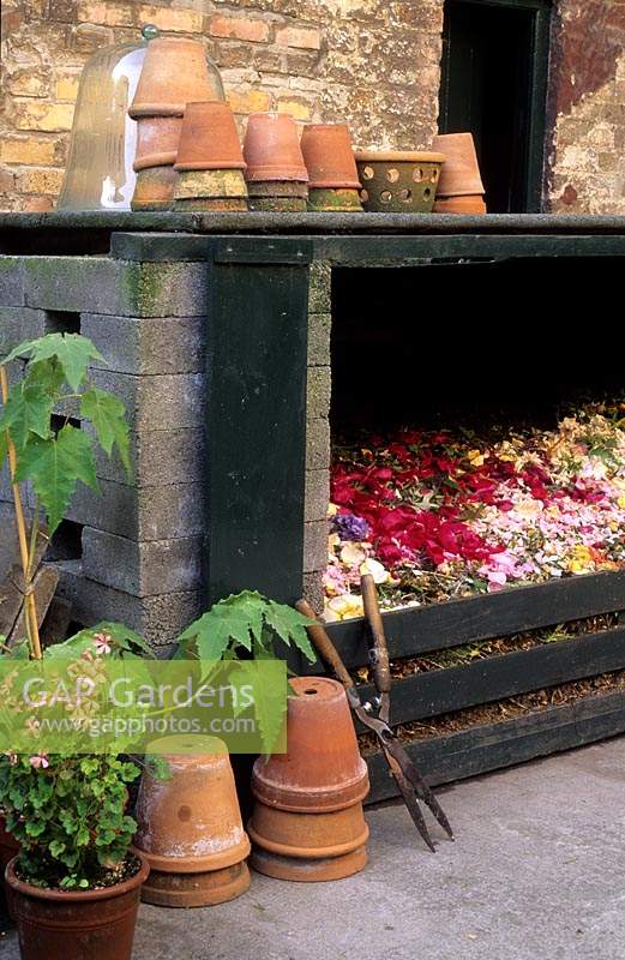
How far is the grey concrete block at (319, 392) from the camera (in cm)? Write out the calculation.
Endpoints: (319, 366), (319, 418)
Physical size ≈ 15.5 cm
Apparent size = 418 − 366 = 52 px
Focal length ≈ 1340 px
Distance from the camera = focal length × physical size / apparent size = 1340 × 15.5 / 52 = 399.4 cm
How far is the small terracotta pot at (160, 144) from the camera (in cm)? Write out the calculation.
Endpoints: (157, 116), (157, 167)
Physical size ≈ 16.7 cm
Apparent size = 167 − 116 = 51 px
Distance from the camera = focal length × physical size / apparent size = 1340 × 16.7 / 51 = 438.8 cm
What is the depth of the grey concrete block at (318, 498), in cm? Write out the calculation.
Endpoints: (318, 469), (316, 520)
Physical size ≈ 15.6 cm
Apparent size = √((318 − 316)² + (520 − 469)²) = 51 px
Distance from the camera = focal length × physical size / apparent size = 1340 × 15.6 / 51 = 409.9 cm
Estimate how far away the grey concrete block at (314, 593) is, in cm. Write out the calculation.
Endpoints: (318, 571), (319, 615)
Physical size ≈ 13.7 cm
Apparent size = √((319 − 318)² + (615 − 571)²) = 44 px
Distance from the camera = focal length × physical size / apparent size = 1340 × 13.7 / 44 = 417.2 cm
